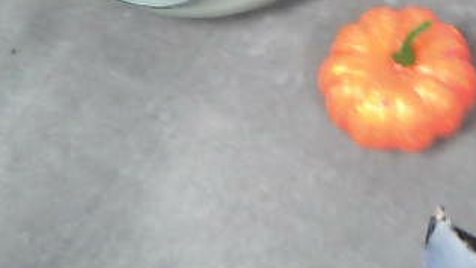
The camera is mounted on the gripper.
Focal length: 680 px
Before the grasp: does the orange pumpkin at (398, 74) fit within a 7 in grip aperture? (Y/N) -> Y
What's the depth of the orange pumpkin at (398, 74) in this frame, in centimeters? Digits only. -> 36.2
